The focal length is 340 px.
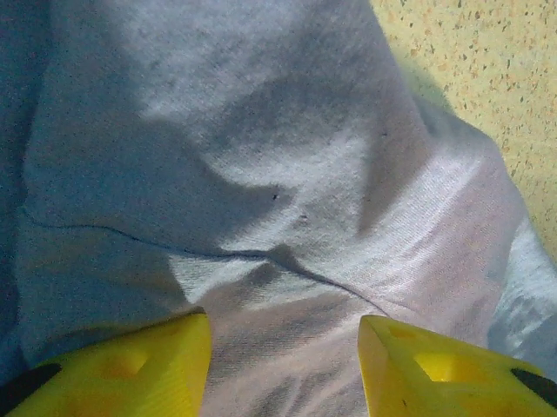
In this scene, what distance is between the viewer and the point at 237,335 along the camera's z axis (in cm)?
10.1

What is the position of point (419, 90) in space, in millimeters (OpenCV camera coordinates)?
(52, -43, 123)

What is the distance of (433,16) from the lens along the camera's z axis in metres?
0.117

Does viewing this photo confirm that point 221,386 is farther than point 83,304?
Yes

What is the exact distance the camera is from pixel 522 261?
21.1 centimetres

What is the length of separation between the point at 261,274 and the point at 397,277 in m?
0.063

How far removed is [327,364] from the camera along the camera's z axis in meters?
0.128

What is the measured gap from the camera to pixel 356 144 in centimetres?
10.4

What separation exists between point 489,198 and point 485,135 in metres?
0.030

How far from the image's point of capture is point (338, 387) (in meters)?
0.135

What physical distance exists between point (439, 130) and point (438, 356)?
8.7cm

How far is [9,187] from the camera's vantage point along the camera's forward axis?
0.064 metres

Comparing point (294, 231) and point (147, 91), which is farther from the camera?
point (294, 231)

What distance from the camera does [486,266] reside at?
17.5 centimetres

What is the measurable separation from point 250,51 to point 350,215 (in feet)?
0.191

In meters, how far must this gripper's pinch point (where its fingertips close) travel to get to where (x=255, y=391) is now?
0.034

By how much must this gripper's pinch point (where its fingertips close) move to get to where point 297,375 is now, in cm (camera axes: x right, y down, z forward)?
(0.5, 2.6, 2.8)

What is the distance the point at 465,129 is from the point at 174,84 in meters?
0.116

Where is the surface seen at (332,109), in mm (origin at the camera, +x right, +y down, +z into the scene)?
(15, -28, 97)

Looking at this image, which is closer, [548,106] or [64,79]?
[64,79]

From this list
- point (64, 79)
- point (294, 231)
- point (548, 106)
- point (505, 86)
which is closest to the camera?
point (64, 79)

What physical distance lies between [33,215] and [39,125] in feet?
0.058

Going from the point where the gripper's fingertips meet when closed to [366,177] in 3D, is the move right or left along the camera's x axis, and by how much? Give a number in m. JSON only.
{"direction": "right", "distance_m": 0.027}

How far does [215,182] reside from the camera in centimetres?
8.5

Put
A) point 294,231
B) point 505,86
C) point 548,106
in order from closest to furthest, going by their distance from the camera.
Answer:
point 294,231 → point 505,86 → point 548,106

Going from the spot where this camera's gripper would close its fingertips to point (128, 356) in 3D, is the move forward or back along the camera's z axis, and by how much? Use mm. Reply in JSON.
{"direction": "back", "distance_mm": 21}

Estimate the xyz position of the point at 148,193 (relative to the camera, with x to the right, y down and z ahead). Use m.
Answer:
(-0.030, -0.003, 0.077)
